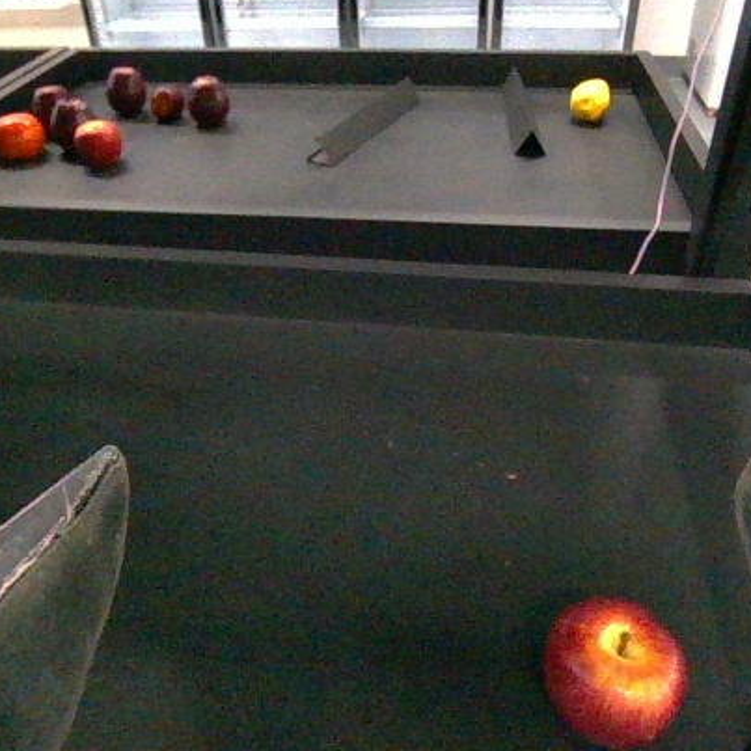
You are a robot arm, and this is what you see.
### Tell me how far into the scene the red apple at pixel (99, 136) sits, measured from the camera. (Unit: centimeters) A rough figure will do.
About 121 centimeters

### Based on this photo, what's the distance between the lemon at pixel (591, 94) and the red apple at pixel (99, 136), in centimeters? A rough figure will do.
About 84 centimeters

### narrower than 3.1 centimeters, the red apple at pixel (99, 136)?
Nope

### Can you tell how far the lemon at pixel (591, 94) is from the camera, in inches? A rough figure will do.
About 51 inches

